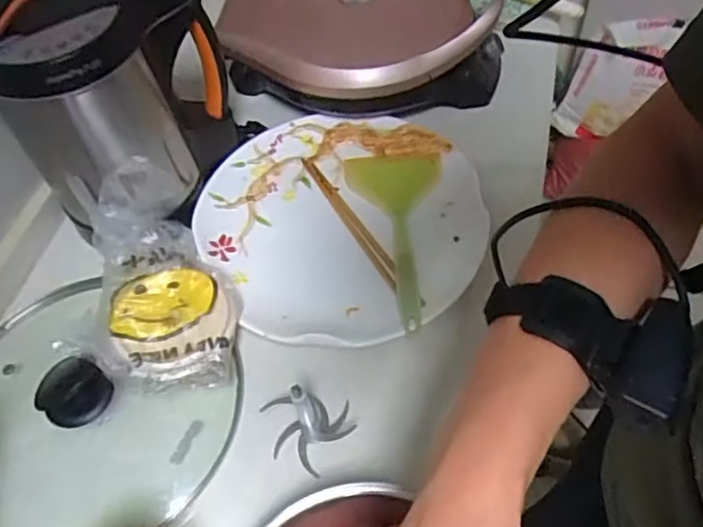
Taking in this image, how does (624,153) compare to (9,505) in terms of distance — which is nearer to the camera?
(624,153)

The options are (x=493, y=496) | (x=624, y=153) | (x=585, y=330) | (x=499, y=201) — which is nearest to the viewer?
(x=493, y=496)

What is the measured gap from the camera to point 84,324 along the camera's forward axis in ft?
2.068

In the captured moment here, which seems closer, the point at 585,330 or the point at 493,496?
the point at 493,496

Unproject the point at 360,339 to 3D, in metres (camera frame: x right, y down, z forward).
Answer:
(0.009, 0.074, 0.636)

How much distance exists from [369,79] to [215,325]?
34.7 cm

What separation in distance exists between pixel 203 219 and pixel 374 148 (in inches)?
8.91

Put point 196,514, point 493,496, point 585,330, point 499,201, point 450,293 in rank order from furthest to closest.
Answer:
1. point 499,201
2. point 450,293
3. point 196,514
4. point 585,330
5. point 493,496

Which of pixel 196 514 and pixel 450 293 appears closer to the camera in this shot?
pixel 196 514

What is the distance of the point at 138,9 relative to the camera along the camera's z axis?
2.007ft

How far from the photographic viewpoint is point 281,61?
2.565 feet

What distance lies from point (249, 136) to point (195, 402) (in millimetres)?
338

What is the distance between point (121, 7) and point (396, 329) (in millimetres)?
397

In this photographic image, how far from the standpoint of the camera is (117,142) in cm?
64.7

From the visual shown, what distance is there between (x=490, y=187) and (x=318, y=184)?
0.206 meters

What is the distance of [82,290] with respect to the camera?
723mm

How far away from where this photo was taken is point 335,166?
31.10 inches

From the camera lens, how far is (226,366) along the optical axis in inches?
24.27

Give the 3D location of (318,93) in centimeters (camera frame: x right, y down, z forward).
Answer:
(-3.9, -20.7, 77.8)

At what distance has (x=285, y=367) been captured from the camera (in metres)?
0.654

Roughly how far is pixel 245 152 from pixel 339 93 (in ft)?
0.449

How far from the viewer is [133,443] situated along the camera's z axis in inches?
24.30

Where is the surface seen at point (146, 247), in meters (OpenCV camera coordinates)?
(-0.201, -0.016, 0.653)
